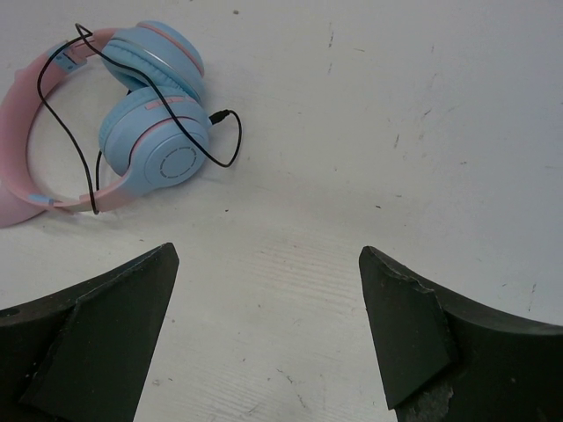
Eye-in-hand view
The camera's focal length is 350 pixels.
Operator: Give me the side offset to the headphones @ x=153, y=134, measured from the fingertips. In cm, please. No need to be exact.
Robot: Left by 9 cm
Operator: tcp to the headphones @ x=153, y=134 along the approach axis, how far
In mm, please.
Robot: 125 mm
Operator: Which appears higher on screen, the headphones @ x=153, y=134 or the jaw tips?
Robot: The headphones @ x=153, y=134
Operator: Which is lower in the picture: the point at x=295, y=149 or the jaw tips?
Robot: The jaw tips
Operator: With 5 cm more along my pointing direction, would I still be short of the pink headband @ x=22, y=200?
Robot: Yes
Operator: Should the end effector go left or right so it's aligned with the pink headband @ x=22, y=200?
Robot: Left
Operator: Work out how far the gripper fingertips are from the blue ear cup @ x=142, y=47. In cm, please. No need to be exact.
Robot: 22 cm
